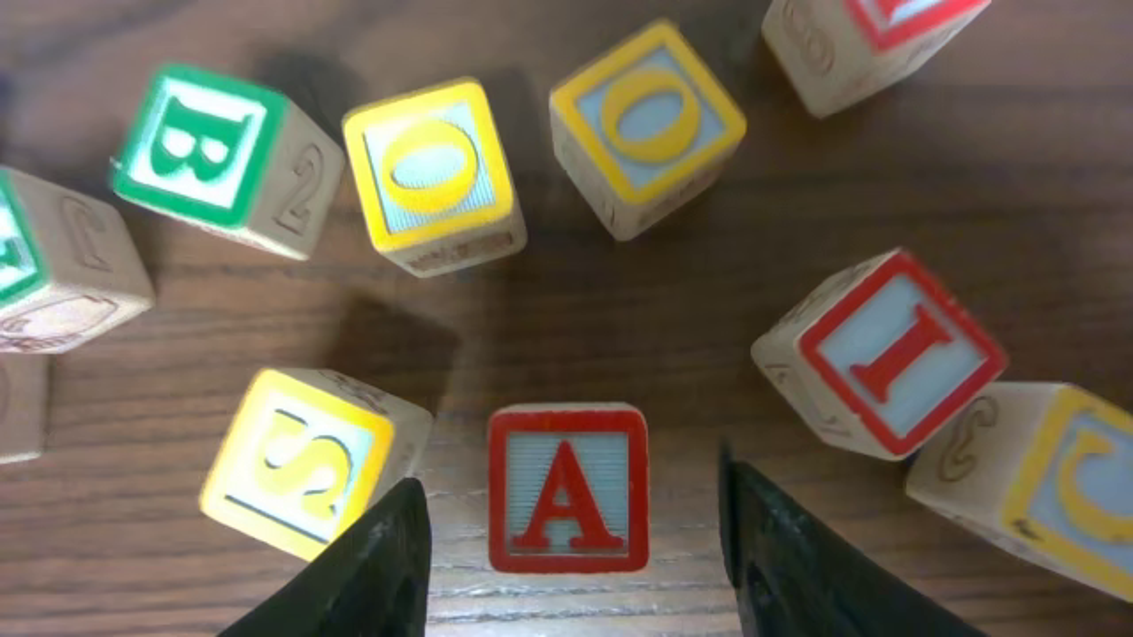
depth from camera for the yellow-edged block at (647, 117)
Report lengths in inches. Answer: 4.5 inches.
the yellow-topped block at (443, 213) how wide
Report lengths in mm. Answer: My estimate is 30 millimetres.
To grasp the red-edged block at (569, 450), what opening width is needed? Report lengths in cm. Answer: The red-edged block at (569, 450): about 2.9 centimetres.
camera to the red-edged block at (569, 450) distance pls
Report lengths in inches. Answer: About 4.2 inches.
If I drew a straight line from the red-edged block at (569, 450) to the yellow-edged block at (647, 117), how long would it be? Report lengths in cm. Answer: That's roughly 6.7 centimetres.
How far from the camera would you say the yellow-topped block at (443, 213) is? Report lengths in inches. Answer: Its depth is about 4.5 inches.
